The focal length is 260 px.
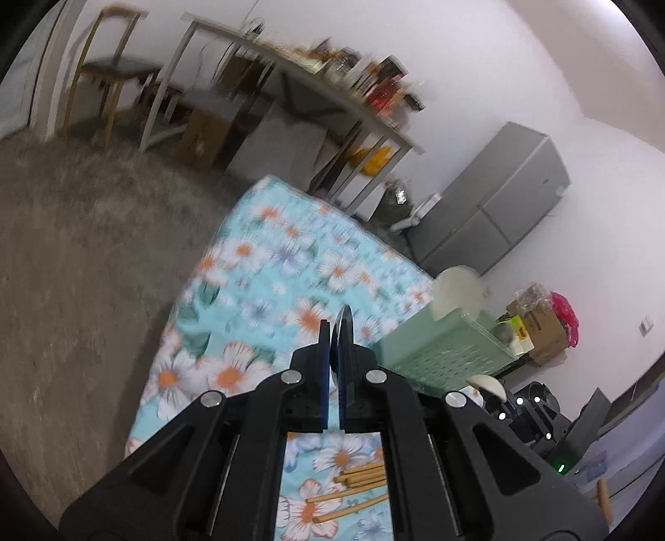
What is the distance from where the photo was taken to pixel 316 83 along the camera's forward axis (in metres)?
0.790

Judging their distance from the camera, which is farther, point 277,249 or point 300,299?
point 277,249

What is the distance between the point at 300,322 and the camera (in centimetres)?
27.4

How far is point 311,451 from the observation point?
17.9 centimetres

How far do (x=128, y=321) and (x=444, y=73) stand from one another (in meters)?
2.632

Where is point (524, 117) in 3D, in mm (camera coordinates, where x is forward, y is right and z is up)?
(1695, 1905, 1479)

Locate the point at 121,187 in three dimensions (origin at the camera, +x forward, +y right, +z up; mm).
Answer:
(762, -896, 328)

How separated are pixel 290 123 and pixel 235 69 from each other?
651 millimetres

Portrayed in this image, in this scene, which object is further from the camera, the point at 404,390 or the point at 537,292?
the point at 537,292

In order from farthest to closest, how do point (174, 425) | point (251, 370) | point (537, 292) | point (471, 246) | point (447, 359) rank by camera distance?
point (471, 246)
point (537, 292)
point (447, 359)
point (251, 370)
point (174, 425)

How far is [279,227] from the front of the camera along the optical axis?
37.8 cm

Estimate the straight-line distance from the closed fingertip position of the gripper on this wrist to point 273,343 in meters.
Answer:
0.126

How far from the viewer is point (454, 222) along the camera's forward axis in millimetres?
1947

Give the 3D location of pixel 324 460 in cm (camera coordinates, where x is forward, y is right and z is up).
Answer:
(18.1, -0.8, -17.6)

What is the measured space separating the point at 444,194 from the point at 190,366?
2490 millimetres

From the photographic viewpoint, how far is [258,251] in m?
0.315

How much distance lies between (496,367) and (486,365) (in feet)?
0.104

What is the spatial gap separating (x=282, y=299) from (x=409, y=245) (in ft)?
7.322

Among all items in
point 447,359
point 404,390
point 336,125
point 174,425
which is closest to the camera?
point 174,425

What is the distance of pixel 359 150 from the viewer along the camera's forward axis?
186.1cm

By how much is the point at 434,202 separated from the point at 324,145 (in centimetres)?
125.5

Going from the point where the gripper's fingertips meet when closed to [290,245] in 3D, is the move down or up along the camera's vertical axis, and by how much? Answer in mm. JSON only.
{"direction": "up", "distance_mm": 63}

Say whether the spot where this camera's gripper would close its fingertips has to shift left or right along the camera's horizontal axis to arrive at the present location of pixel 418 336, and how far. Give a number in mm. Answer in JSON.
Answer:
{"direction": "right", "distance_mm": 95}

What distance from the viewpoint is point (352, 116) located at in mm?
1653

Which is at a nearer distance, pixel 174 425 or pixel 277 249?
pixel 174 425

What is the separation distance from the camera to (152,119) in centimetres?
87.1

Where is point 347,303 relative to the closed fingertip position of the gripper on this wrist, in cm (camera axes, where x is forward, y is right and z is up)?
(21.6, 1.9, -1.8)
